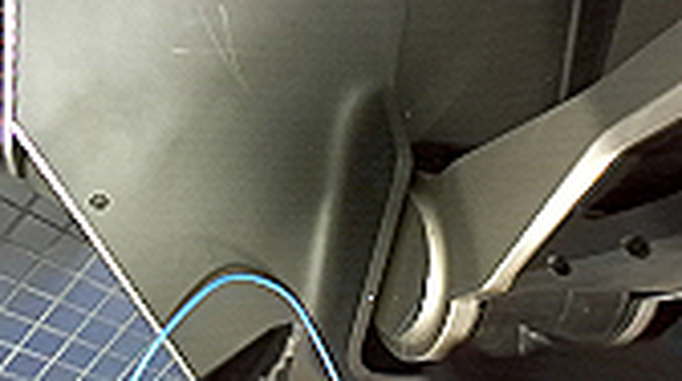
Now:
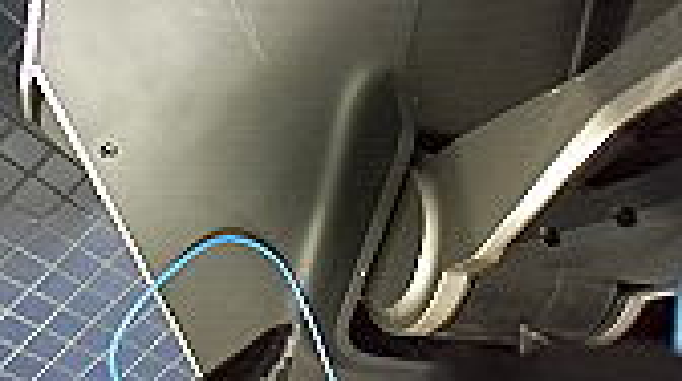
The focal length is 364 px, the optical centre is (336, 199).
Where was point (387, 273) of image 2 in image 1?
[395, 299]
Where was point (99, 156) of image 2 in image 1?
[90, 209]
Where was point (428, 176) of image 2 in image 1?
[429, 199]
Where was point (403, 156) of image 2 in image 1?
[403, 177]
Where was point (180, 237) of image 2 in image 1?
[182, 280]
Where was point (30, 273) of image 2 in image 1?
[37, 308]
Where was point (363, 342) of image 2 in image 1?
[374, 364]
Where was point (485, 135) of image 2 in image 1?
[485, 158]
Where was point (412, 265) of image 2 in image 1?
[420, 293]
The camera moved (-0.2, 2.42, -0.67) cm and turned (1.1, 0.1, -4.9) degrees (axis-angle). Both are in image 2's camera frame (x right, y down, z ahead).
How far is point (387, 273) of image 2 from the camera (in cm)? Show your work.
Same point in image 1: (395, 299)
Lens distortion: small
With the camera's turn undone = (395, 299) rotated by (-1.1, -0.1, 4.9) degrees = (386, 311)
Parallax in y = 311 - 273 = 38 px
Pixels from centre = 311 - 199 = 112 px
Depth = (focal length * move down - pixels from centre * move ahead) / parallax = (364 * 2.42 - 112 * (-0.67)) / 38 = (880.88 - (-75.04)) / 38 = 955.92 / 38 = 25.2 cm
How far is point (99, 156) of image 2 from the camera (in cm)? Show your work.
Same point in image 1: (90, 209)
Lens distortion: small
With the camera's turn undone = (90, 209) rotated by (-1.1, -0.1, 4.9) degrees = (89, 195)
Parallax in y = 195 - 156 = 39 px
Pixels from centre = 195 - 199 = -4 px
Depth = (focal length * move down - pixels from centre * move ahead) / parallax = (364 * 2.42 - (-4) * (-0.67)) / 39 = (880.88 - 2.68) / 39 = 878.2 / 39 = 22.5 cm
